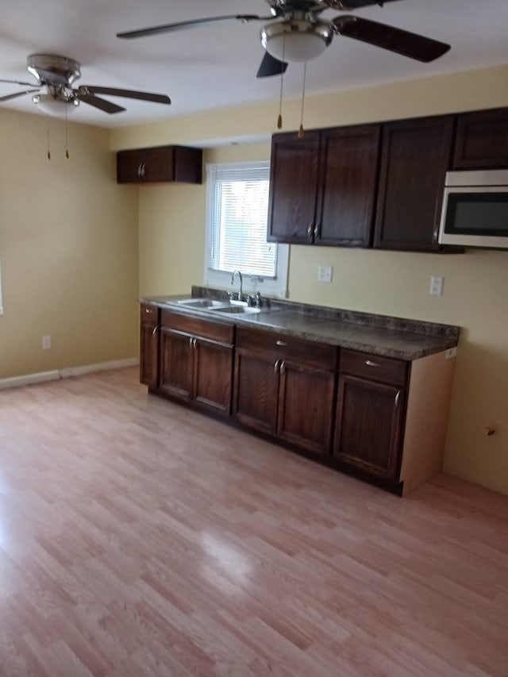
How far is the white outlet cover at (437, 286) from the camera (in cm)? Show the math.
Edge pixels: (436, 276), (436, 296)
Real span ~ 12.9 cm
Apparent span = 296 - 276 = 20 px
Focal length ~ 530 px
Depth = focal length * real span / apparent span = 530 * 12.9 / 20 = 341.9 cm
